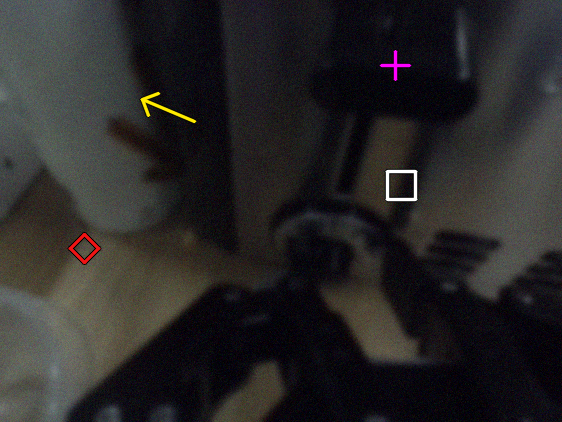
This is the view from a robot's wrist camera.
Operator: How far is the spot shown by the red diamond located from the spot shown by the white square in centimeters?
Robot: 16.7
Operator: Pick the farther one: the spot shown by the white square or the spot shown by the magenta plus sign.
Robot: spot shown by the white square
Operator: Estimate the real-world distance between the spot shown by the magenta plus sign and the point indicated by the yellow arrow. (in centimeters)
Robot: 11.7
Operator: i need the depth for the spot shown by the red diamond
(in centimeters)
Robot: 22.4
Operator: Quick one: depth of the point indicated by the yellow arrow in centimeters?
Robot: 17.1
